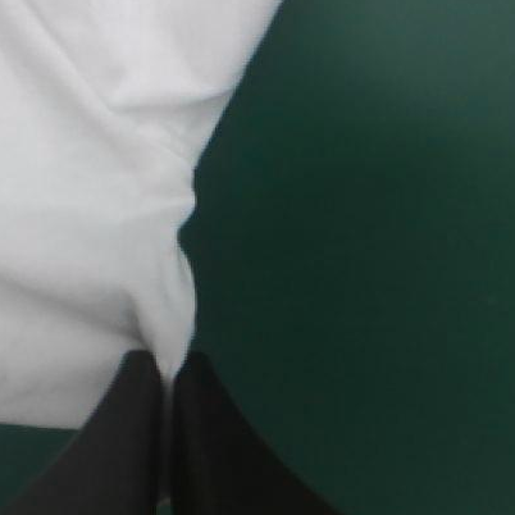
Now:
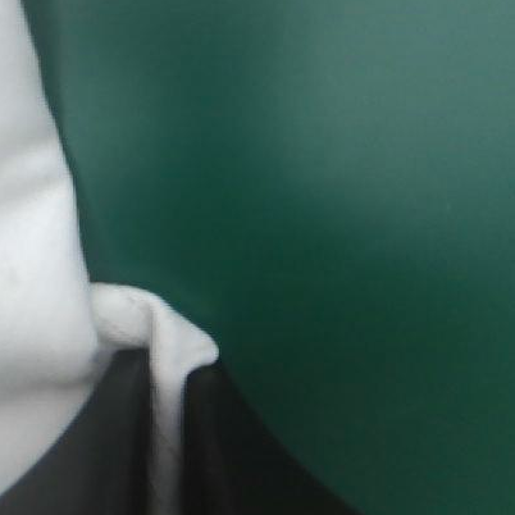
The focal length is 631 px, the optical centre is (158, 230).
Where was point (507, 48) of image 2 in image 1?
out of view
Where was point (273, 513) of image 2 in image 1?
on the gripper
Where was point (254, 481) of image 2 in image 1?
on the gripper
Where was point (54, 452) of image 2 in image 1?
on the gripper
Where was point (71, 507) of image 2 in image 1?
on the gripper
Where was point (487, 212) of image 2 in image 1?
out of view
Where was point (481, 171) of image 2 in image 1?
out of view
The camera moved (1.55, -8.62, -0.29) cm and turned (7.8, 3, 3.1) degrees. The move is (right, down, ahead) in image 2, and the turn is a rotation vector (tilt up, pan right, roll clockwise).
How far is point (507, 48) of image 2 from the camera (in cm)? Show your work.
Match in image 1: out of view, so can't triangulate
Depth by eye ≈ 9.9 cm
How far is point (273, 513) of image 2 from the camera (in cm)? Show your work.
Match in image 1: it moves with the camera, so can't triangulate
Depth by eye ≈ 7.0 cm
